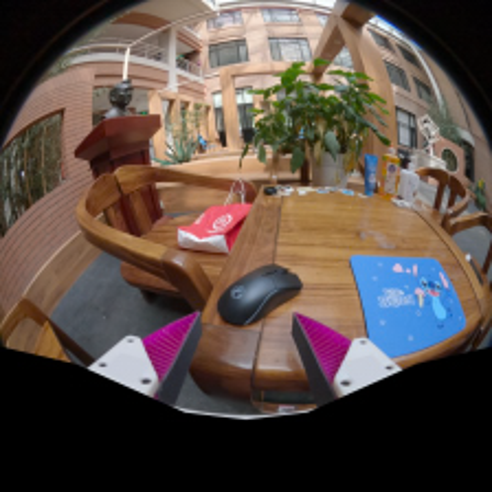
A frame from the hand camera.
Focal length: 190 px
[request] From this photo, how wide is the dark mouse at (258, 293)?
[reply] 6 cm
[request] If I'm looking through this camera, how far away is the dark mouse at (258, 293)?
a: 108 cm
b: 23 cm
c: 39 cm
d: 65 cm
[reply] b: 23 cm
